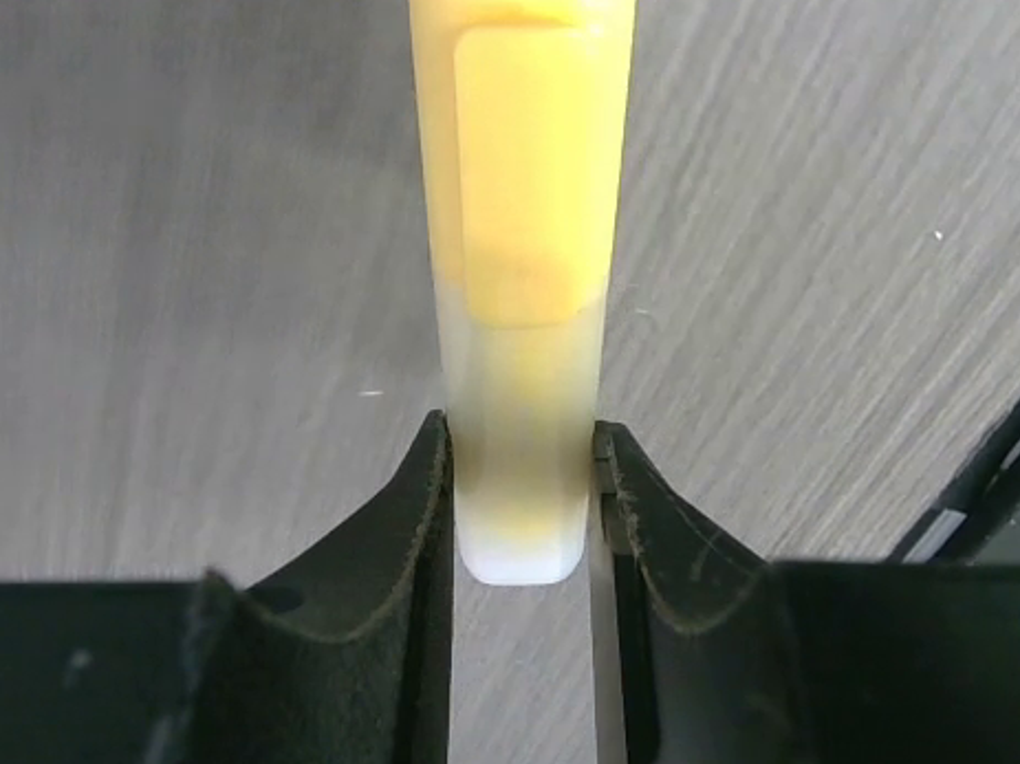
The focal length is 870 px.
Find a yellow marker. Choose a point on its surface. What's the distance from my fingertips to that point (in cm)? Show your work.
Where the fingertips would meet: at (533, 430), depth: about 14.9 cm
Yellow marker: at (518, 12), depth: about 8.8 cm
Ahead = object depth - fingertip depth = 8.8 - 14.9 = -6.1 cm
Right of the fingertips: about 0.0 cm
Down from the fingertips: about -5.0 cm
Distance = sqrt(ahead^2 + right^2 + down^2) = sqrt((-6.1)^2 + 0.0^2 + (-5.0)^2) = 7.9 cm
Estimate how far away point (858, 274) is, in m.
0.212
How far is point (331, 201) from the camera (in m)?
0.184
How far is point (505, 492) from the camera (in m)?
0.137
